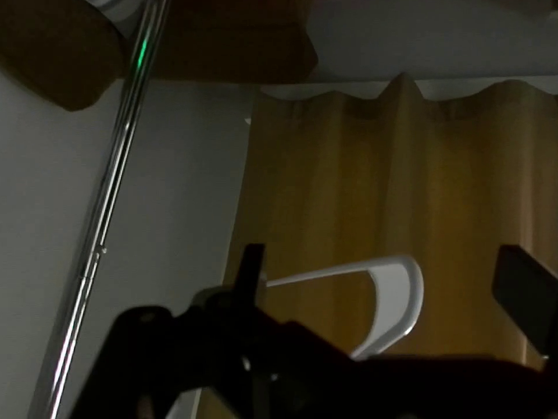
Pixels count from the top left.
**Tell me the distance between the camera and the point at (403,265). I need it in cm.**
22

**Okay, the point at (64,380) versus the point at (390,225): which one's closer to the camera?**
point at (64,380)

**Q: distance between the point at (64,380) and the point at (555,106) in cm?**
139

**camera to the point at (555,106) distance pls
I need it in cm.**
123

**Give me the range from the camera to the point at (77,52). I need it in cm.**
135

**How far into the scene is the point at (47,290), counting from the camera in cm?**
168

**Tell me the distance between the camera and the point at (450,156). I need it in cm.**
130

